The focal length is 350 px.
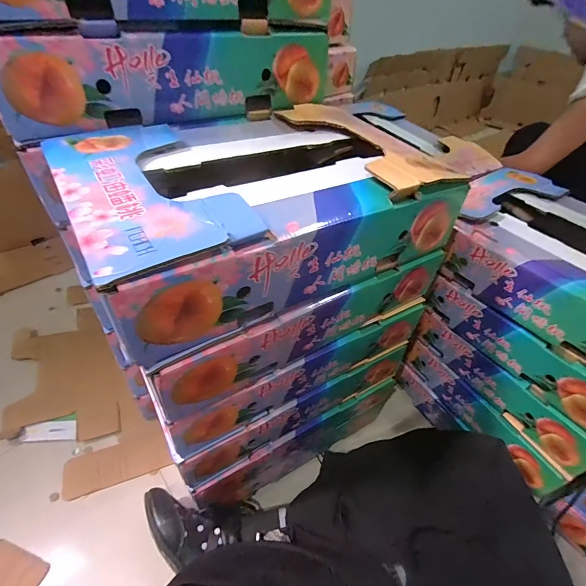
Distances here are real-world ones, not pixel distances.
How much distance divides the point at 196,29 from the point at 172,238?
0.289 meters

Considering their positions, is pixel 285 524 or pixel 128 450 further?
pixel 128 450

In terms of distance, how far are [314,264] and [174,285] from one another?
0.443 ft

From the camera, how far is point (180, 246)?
26.4cm

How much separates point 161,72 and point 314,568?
68.1 cm

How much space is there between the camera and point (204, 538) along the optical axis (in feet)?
1.811

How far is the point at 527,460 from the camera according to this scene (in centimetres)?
59.8

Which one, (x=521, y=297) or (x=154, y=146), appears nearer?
(x=154, y=146)

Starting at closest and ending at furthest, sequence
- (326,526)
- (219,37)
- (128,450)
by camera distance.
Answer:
1. (219,37)
2. (326,526)
3. (128,450)

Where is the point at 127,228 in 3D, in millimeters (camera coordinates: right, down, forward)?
(-126, -48, 276)

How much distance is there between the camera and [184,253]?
26.0 centimetres

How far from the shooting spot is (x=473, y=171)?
2.193 ft

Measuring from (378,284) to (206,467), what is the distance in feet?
1.103

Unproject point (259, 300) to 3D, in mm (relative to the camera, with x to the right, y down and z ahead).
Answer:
(-31, 7, 326)

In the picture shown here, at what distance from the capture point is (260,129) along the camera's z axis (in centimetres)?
47.4

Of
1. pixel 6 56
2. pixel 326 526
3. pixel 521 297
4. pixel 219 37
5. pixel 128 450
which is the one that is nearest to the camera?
pixel 6 56

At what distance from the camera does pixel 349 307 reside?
0.428 metres

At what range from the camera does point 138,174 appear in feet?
1.093

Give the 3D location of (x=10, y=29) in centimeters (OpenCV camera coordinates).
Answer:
(-25.3, -23.6, 33.4)

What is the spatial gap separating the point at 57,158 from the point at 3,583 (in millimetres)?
657

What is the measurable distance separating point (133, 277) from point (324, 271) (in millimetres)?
180

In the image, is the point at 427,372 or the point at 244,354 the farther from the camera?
the point at 427,372

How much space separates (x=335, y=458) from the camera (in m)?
0.711
